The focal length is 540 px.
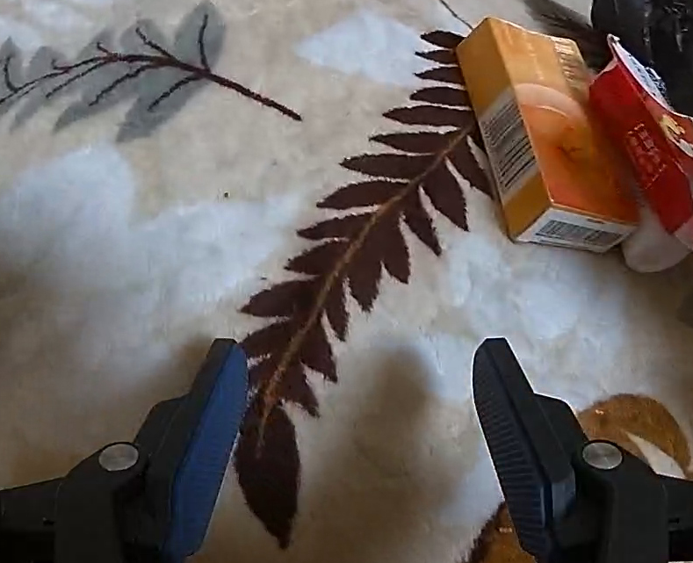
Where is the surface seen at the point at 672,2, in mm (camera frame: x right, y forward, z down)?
(175, 220, -143)

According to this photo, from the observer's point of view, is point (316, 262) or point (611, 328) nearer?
point (316, 262)

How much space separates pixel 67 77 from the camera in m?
0.141

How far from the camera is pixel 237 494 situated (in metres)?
0.112

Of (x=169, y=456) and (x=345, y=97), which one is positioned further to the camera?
(x=345, y=97)

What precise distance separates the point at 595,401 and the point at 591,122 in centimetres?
10.8

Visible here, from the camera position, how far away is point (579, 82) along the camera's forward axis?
0.200 meters

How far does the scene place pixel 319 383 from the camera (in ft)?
0.435

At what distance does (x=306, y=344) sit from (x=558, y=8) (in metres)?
0.289

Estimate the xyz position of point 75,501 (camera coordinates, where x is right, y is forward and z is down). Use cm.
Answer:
(-4.1, 7.0, 3.5)

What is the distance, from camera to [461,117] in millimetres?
204

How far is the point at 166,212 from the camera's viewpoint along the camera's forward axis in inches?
5.56

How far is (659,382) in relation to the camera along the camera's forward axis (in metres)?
0.167

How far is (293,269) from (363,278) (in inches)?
0.80

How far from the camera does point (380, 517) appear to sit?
0.390ft

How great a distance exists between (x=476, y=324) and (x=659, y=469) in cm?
8.1

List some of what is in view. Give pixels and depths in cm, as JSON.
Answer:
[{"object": "orange box", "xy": [550, 146], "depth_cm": 17.5}, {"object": "red packet", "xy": [655, 146], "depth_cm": 16.9}, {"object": "crumpled black bag", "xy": [655, 23], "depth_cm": 22.6}, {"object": "leaf-patterned blanket", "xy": [32, 190], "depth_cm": 12.5}]
